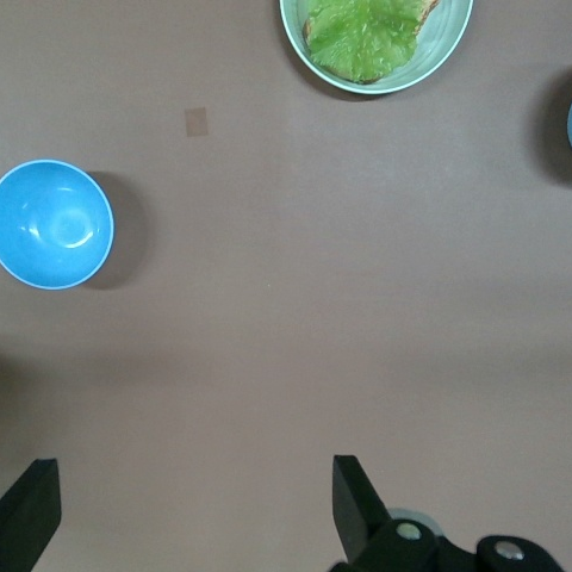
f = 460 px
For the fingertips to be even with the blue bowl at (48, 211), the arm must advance 0.367m.
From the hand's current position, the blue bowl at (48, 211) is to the left.
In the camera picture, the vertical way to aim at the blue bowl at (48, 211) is up.
